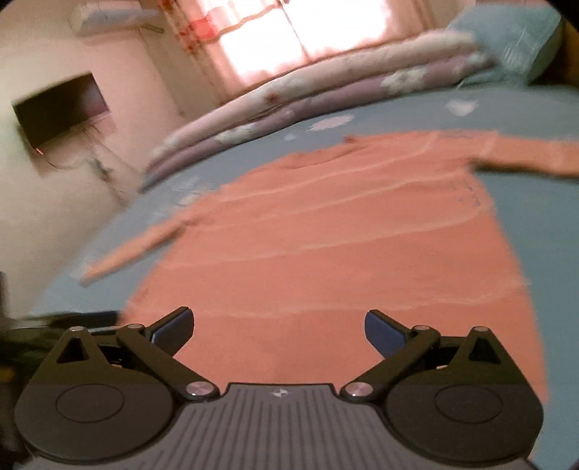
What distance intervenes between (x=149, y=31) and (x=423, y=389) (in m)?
3.30

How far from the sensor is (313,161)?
0.51m

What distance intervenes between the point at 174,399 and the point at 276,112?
1.08 metres

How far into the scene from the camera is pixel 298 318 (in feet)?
0.73

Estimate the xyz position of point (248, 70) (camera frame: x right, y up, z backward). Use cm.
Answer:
(-29.0, 165.7, -214.1)

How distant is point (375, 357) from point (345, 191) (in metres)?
0.24

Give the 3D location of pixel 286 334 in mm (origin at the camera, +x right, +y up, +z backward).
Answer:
(6, -72, -213)

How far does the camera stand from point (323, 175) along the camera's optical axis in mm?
431

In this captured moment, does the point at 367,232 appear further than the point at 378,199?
No

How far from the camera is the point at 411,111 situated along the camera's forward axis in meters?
0.57

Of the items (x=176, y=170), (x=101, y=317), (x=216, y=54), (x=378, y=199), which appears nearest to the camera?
(x=101, y=317)

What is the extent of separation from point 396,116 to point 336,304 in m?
0.56

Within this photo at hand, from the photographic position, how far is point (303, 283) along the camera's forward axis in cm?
25.3

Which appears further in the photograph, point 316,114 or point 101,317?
point 316,114

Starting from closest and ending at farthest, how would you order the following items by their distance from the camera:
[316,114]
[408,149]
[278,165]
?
[408,149], [278,165], [316,114]

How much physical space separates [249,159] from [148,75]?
2.16 meters

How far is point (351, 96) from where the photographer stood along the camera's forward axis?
0.82m

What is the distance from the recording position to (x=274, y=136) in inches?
36.66

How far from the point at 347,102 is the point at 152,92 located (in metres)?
2.07

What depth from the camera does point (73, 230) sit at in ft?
4.54

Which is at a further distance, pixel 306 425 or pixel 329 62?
pixel 329 62

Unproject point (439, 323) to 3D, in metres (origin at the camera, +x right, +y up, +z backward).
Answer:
(0.110, -0.053, -0.158)

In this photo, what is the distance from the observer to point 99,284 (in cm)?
53.0
